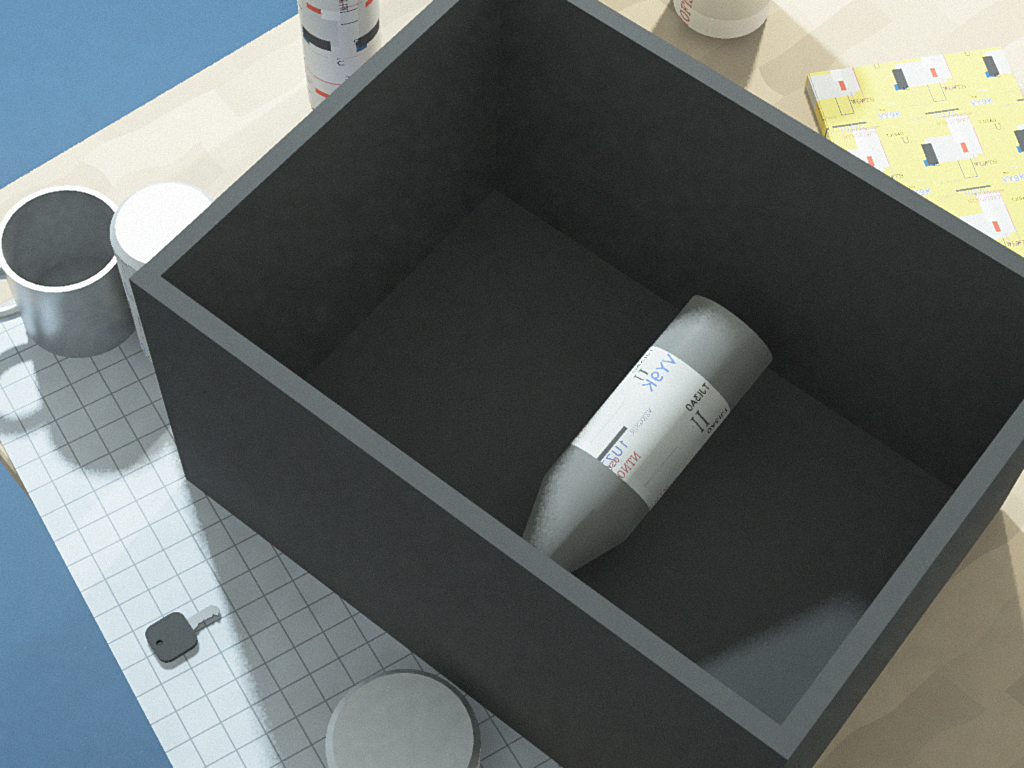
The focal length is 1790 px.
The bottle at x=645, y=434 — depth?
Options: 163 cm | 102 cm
102 cm
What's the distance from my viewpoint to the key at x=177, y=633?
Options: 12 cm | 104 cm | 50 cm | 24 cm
104 cm
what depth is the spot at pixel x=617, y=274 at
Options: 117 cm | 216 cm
117 cm
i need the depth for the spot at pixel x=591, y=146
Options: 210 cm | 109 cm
109 cm
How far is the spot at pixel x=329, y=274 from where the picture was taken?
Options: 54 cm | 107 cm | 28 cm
107 cm
